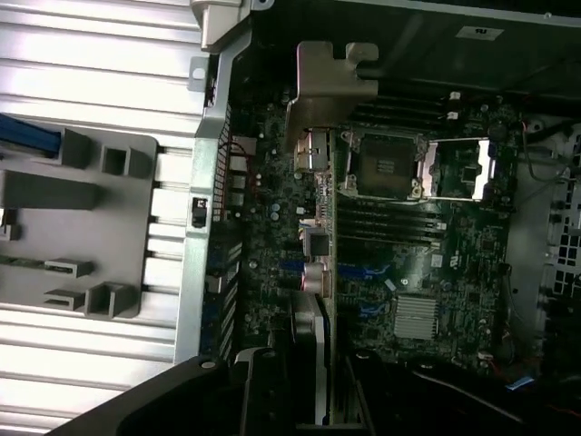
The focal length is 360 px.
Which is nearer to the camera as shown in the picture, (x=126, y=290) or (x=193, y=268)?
(x=193, y=268)

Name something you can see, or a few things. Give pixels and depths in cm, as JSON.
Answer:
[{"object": "green motherboard", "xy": [446, 246], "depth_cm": 38.6}]

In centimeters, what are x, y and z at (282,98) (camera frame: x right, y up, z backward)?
(-0.7, 13.2, -37.9)

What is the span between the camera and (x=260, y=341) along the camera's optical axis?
1.275 feet

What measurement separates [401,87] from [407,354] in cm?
28.9

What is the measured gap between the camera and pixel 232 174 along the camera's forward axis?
1.213 ft

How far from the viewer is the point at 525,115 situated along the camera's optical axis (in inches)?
15.49

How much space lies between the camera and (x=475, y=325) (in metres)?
0.39

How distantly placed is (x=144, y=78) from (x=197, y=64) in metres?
0.19

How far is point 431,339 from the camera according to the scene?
0.39 metres

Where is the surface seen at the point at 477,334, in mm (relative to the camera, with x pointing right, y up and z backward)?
(207, -123, -389)

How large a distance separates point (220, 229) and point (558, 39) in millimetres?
306

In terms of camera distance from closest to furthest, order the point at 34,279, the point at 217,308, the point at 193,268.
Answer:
the point at 193,268 → the point at 217,308 → the point at 34,279

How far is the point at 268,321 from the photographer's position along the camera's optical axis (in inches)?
15.33

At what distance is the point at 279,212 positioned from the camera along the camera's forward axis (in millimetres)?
385

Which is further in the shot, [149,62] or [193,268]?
[149,62]

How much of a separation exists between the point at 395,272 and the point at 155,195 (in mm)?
280

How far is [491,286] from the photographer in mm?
387
